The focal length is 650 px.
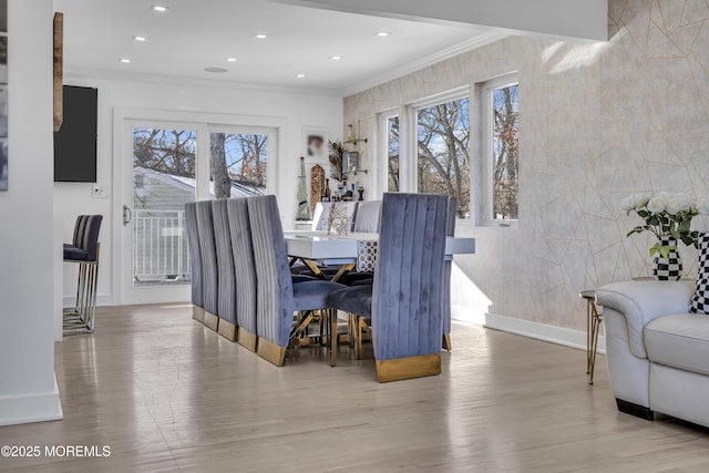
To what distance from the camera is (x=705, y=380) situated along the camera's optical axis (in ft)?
8.71

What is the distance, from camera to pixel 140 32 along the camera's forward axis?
5473mm

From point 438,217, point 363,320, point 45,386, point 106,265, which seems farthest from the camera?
point 106,265

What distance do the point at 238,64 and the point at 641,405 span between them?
202 inches

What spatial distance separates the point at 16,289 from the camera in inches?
113

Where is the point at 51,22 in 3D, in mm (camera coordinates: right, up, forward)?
(-1354, 955, 2906)

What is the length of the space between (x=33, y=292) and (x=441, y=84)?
4319 mm

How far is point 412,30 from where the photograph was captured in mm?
5391

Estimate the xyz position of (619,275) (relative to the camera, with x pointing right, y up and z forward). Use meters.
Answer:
(1.76, -0.26, 4.32)

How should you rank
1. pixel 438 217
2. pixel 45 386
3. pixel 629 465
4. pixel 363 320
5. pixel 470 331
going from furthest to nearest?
pixel 470 331 > pixel 363 320 > pixel 438 217 > pixel 45 386 > pixel 629 465

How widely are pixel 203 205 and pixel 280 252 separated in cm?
157

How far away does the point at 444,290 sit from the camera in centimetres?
447

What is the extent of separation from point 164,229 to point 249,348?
3.22 meters

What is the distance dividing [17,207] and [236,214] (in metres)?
1.70

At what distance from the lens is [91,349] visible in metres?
4.45

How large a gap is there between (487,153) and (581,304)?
1727mm

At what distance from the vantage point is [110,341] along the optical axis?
476cm

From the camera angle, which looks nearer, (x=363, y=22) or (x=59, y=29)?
(x=59, y=29)

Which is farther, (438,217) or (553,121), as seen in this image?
(553,121)

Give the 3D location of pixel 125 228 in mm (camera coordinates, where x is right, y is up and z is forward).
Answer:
(-2458, 83, 6988)

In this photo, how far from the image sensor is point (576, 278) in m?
4.67

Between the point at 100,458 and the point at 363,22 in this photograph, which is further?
the point at 363,22

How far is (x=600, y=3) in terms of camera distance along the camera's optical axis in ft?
14.3
